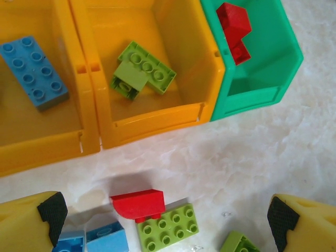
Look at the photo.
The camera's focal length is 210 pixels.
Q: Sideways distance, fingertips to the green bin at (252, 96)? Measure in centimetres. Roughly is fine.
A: Right by 10 centimetres
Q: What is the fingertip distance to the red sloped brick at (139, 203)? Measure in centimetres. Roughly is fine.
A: 10 centimetres
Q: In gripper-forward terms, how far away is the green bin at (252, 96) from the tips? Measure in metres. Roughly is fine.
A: 0.17 metres
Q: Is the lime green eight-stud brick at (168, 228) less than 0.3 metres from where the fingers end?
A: Yes
